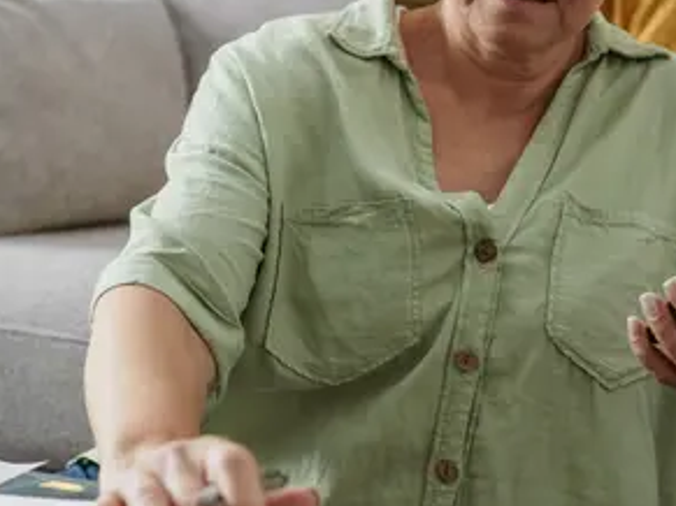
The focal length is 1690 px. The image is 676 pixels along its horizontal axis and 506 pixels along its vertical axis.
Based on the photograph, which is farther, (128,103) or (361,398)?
(128,103)

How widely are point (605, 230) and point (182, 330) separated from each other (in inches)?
14.4

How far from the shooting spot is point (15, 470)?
113 centimetres

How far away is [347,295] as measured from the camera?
1.26m

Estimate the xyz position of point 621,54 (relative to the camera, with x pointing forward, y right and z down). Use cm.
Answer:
(136, 23, -16)

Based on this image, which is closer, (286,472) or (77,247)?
(286,472)

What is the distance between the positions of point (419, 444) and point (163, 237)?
0.26 m

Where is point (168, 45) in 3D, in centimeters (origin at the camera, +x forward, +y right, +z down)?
(220, -22, -27)

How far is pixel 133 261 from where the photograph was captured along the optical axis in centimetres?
110

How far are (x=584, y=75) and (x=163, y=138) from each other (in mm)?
896

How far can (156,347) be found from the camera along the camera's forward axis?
1.05m

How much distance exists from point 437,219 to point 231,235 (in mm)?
168

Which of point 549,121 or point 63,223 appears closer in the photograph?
point 549,121

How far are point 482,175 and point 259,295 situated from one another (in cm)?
20

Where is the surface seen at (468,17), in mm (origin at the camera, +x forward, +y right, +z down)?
(1292, 100, -181)

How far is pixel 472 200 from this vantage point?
1.26 metres

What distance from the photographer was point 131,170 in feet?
6.88

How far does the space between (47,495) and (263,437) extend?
281 mm

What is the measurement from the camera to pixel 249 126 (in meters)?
1.26

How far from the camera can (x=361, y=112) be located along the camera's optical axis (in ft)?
4.25

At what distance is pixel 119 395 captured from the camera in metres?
1.00
